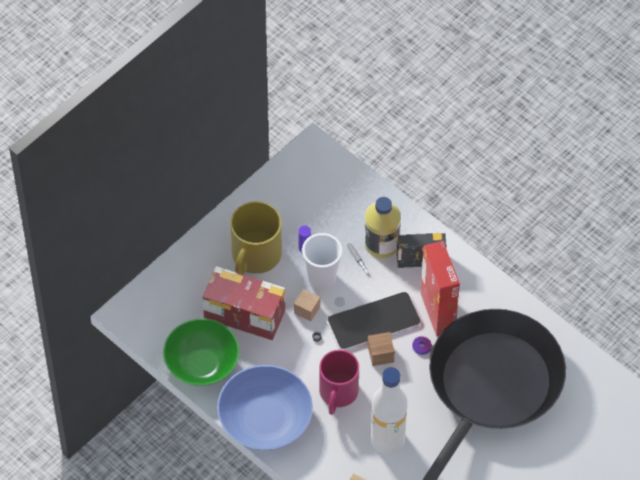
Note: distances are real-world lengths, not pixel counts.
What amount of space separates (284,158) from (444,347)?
1.650ft

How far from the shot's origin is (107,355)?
526.0 centimetres

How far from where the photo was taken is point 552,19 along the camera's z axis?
601.4cm

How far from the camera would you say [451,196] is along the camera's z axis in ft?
18.918

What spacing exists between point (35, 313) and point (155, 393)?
32.0 cm

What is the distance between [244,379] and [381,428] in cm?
27.8

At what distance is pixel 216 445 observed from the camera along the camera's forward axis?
5450 mm

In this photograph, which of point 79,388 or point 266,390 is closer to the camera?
point 266,390

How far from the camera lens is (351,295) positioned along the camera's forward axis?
15.739 feet

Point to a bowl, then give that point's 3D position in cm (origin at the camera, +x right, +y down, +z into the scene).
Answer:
[265,407], at (-9.5, 29.3, 467.3)

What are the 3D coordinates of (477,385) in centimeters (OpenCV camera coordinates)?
(27.7, 25.6, 469.7)

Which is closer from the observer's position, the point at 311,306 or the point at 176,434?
the point at 311,306

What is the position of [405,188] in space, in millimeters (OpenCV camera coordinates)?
(185, -111, 5777)

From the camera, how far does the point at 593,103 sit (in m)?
5.895

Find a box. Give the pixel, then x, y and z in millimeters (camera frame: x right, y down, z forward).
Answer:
[415,247], at (170, 13, 4769)

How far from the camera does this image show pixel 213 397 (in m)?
4.688

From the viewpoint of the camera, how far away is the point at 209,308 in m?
4.730

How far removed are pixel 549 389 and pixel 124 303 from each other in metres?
0.773
